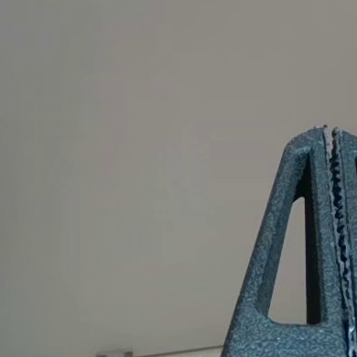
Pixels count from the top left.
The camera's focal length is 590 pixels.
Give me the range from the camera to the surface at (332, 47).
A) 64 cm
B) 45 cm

A) 64 cm

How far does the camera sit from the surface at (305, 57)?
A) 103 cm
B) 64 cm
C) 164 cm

B) 64 cm

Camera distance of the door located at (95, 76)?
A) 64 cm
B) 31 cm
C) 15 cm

A) 64 cm

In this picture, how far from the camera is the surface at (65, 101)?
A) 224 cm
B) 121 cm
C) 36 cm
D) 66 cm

D) 66 cm

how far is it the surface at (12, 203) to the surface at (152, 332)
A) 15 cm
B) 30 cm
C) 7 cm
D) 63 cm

B) 30 cm

